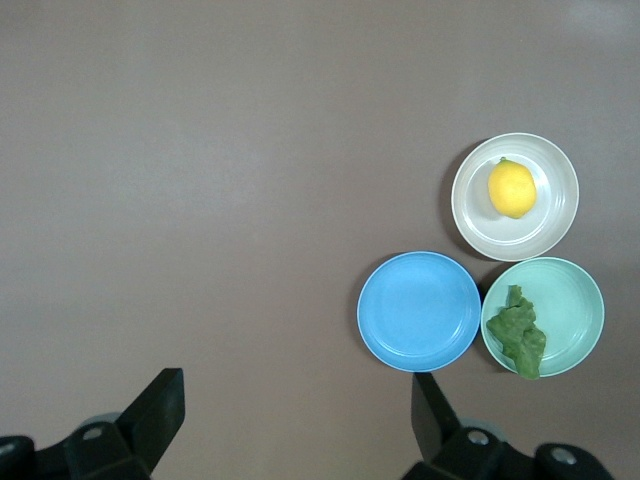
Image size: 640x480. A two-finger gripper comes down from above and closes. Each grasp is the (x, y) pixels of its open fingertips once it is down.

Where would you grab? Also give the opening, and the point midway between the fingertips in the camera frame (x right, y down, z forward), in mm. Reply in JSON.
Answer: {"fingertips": [[483, 202], [531, 168]], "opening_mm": 87, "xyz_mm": [277, -88, 581]}

